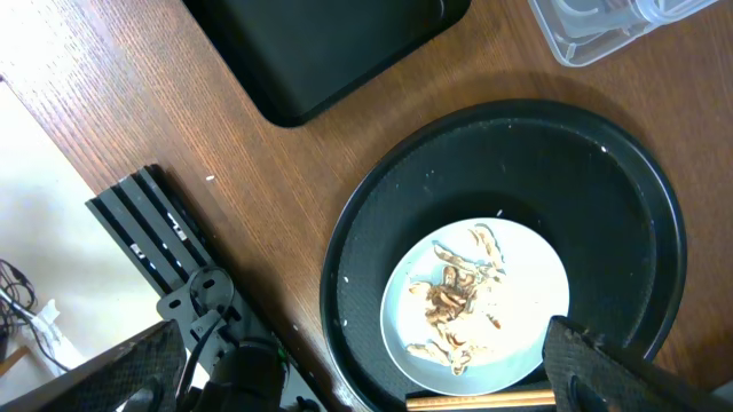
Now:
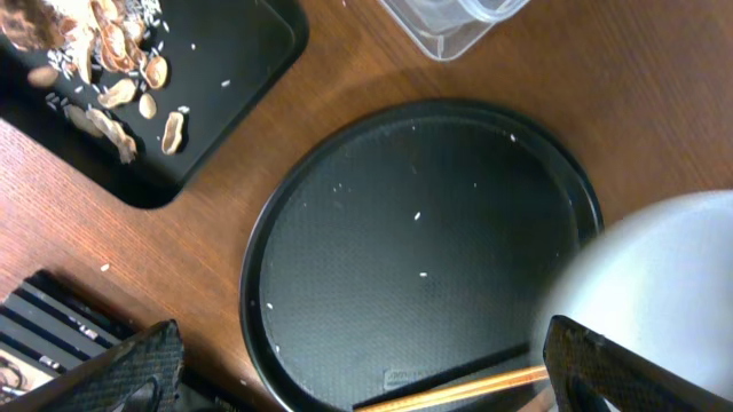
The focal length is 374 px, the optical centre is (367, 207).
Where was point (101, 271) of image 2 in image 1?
[205, 181]
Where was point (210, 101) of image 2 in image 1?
[351, 49]
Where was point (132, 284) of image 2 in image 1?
[227, 200]
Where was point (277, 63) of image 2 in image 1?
[421, 31]
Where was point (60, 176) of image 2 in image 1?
[200, 82]
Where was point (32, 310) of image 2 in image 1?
[141, 197]
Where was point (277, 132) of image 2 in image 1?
[401, 93]
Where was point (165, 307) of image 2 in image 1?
[249, 231]
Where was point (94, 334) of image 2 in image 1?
[184, 236]
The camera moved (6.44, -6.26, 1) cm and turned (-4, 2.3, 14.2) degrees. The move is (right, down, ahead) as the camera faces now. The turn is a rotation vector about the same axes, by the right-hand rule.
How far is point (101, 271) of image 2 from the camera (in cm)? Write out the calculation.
In image 1: (205, 181)
Lens distortion: small
With the camera's turn undone = (205, 181) rotated by (4, -2.3, -14.2) degrees = (182, 198)
Parallax in x = 182 − 101 = 81 px
Pixels from centre = 182 − 367 = -185 px
Depth = (focal length × move right − pixels from centre × move ahead) ÷ parallax = (374 × 6.44 − (-185) × 1) ÷ 81 = (2408.56 − (-185)) ÷ 81 = 2593.56 ÷ 81 = 32.0 cm
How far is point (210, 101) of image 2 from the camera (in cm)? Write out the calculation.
In image 1: (351, 49)
Lens distortion: small
With the camera's turn undone = (351, 49) rotated by (4, -2.3, -14.2) degrees = (292, 28)
Parallax in x = 292 − 210 = 82 px
Pixels from centre = 292 − 367 = -75 px
Depth = (focal length × move right − pixels from centre × move ahead) ÷ parallax = (374 × 6.44 − (-75) × 1) ÷ 82 = (2408.56 − (-75)) ÷ 82 = 2483.56 ÷ 82 = 30.3 cm
